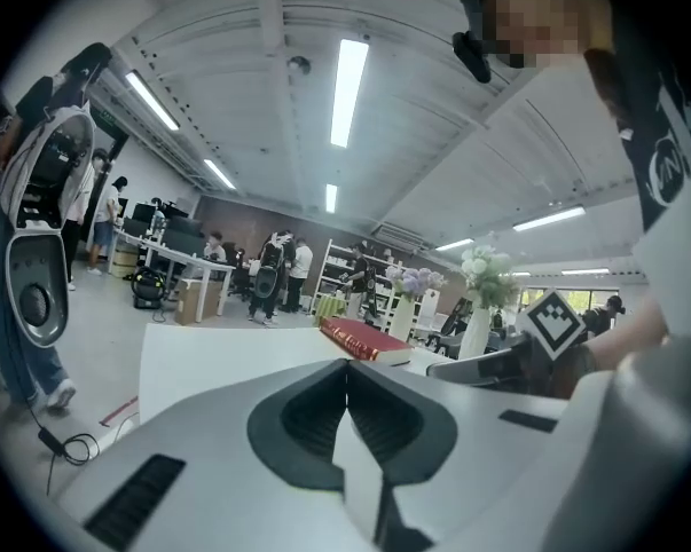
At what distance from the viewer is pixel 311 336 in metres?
0.506

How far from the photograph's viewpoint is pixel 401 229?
14.127 feet

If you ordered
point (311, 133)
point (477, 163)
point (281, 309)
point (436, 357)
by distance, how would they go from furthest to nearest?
point (281, 309), point (311, 133), point (477, 163), point (436, 357)

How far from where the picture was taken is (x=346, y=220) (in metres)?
4.601

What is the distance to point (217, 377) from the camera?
0.637 ft

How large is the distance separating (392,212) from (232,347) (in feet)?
12.428

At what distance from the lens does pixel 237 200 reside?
420.0 centimetres

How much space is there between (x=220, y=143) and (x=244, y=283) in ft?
10.357

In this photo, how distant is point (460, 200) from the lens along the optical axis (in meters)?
2.644

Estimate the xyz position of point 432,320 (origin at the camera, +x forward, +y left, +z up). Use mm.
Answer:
(4443, -2417, -1222)

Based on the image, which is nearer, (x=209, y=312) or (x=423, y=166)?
(x=209, y=312)

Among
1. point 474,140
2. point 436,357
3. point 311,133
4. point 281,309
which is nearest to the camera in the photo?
point 436,357

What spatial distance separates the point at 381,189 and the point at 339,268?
2120 millimetres

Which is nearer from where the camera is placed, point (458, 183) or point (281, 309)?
point (458, 183)

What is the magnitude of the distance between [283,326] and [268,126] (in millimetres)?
3144

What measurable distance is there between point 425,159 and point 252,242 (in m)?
4.223

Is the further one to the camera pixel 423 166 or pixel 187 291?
pixel 423 166

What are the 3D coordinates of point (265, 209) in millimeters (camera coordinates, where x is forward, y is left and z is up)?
(4276, 2166, 1824)

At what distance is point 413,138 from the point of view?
1.750 metres

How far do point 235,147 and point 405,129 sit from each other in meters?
2.980

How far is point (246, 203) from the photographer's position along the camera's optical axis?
165.47 inches

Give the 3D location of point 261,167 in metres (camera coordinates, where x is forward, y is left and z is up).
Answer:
(3.120, 1.767, 2.309)

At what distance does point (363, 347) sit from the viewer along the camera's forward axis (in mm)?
404
